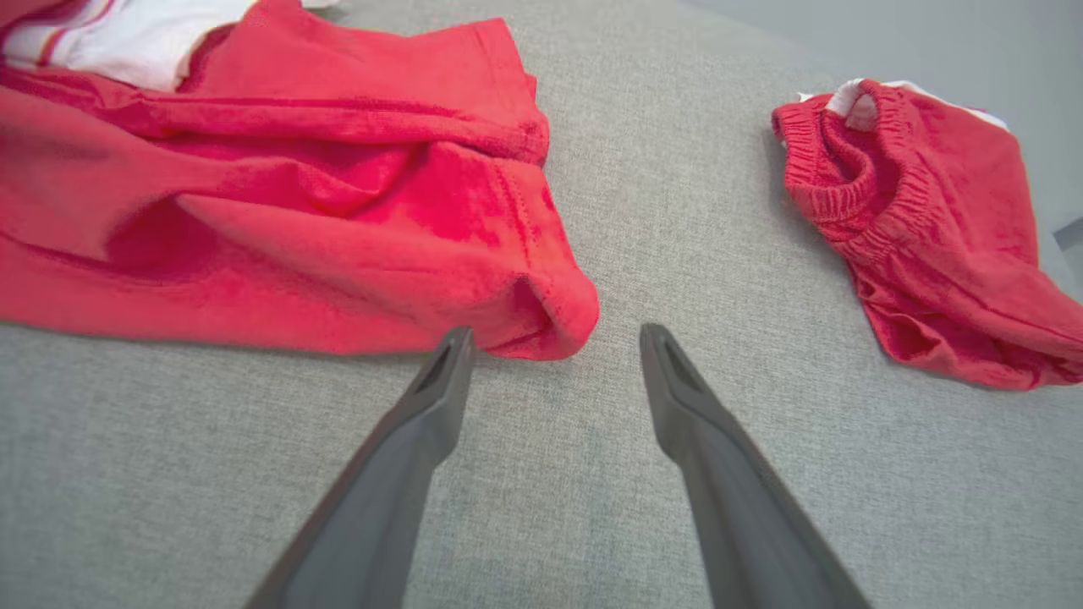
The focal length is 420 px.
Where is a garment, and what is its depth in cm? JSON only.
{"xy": [908, 189], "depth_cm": 18.0}
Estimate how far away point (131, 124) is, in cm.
15.9
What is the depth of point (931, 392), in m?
0.197
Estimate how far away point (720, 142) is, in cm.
24.5
